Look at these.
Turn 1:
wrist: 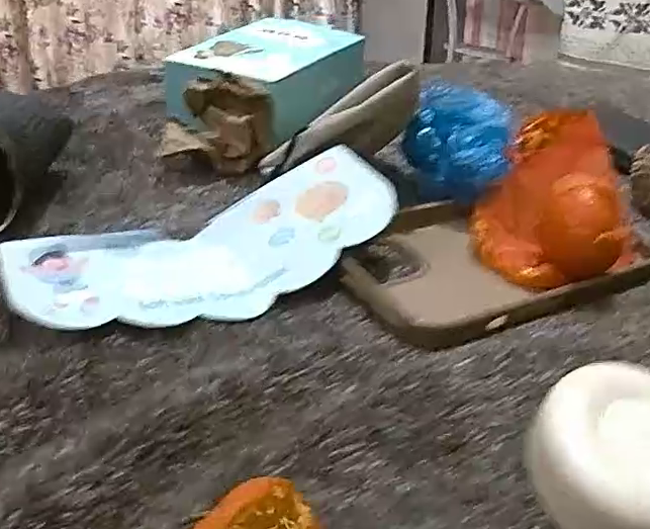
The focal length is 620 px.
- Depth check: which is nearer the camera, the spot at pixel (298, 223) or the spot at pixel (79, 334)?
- The spot at pixel (79, 334)
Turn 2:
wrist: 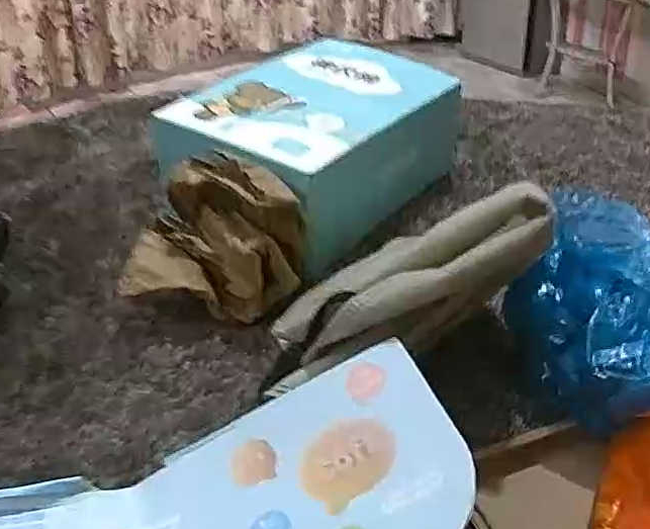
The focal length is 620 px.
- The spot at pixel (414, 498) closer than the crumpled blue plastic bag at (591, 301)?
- Yes
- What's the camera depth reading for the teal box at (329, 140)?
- 20 centimetres
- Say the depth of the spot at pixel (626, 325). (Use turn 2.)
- 15 centimetres
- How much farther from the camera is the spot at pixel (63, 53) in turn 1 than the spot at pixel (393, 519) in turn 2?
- 206 centimetres
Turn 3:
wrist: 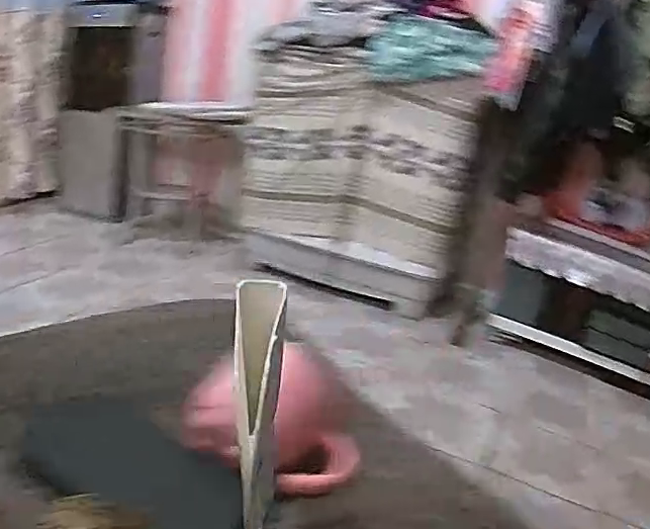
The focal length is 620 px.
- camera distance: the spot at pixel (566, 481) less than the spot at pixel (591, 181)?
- Yes
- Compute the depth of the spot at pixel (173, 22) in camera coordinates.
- 277 centimetres
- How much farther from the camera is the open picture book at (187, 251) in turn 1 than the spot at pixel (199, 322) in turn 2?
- 4 centimetres
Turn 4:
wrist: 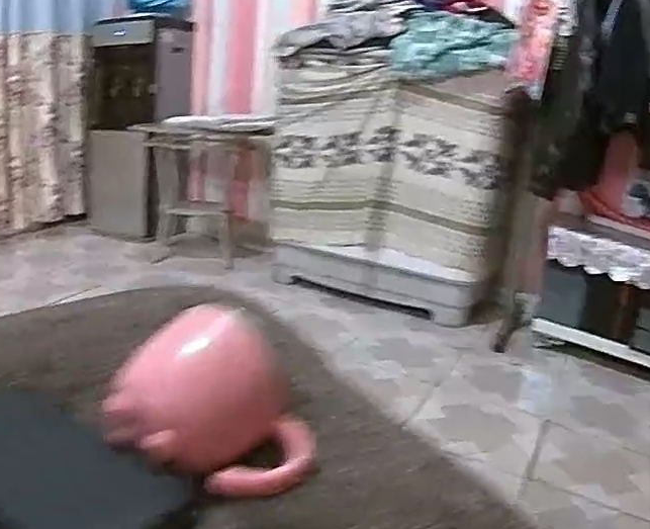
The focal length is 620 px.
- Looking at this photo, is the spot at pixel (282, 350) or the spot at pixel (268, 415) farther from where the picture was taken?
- The spot at pixel (282, 350)
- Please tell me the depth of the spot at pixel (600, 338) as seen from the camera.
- 188 centimetres
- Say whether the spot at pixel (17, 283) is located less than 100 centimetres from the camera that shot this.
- No
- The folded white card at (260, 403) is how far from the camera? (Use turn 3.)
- 12 centimetres
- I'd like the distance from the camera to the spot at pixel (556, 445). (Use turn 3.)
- 150 centimetres
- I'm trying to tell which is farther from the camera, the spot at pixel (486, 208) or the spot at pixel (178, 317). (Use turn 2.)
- The spot at pixel (178, 317)
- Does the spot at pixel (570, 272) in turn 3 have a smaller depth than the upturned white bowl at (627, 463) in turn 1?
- No
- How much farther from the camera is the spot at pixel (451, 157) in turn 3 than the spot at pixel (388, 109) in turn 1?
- 173 centimetres
